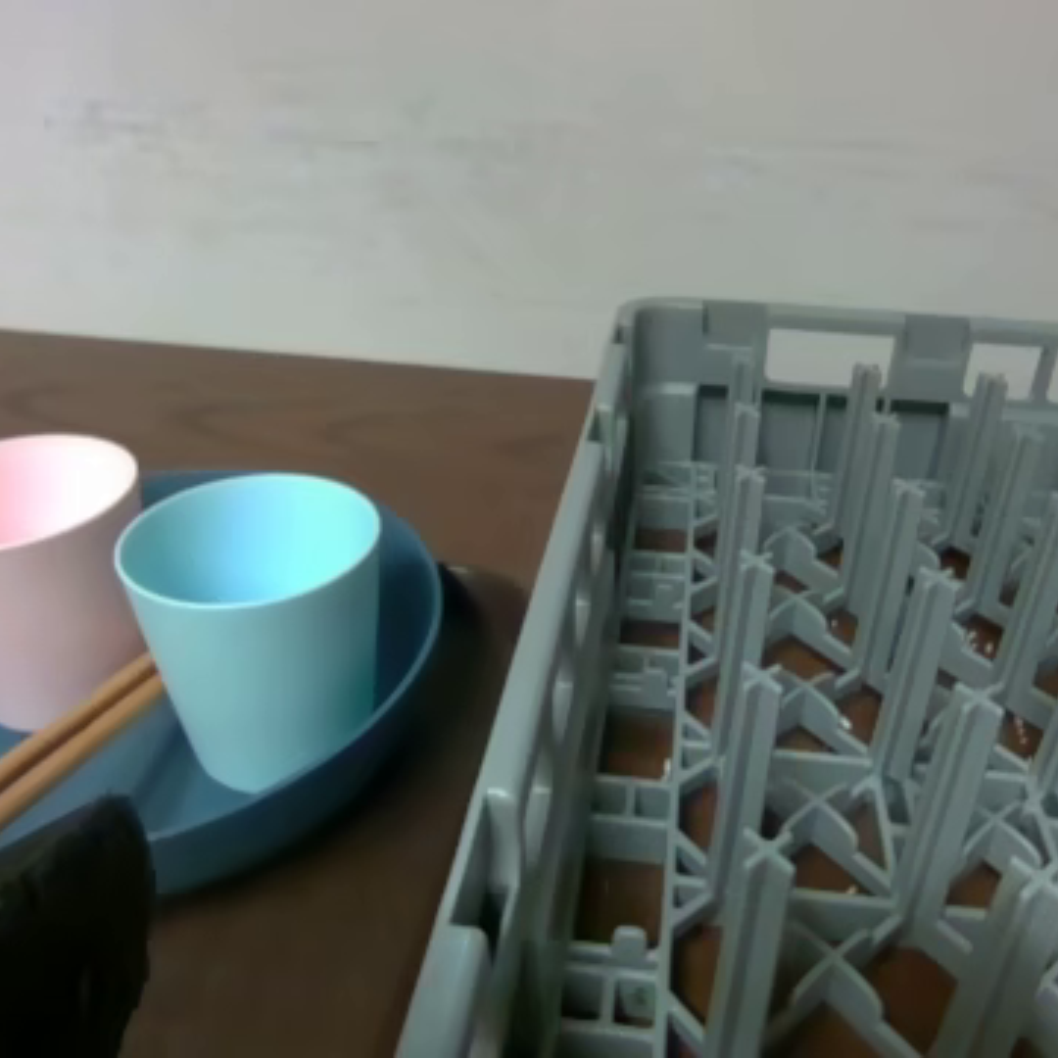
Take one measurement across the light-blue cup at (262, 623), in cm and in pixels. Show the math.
True size ≈ 6.5 cm
Opposite edges: (160, 667), (377, 575)
Size in the image = √((377 - 160)² + (667 - 575)²) = 236 px
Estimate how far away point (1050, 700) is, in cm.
34.3
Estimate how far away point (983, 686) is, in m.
0.355
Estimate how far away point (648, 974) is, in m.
0.248
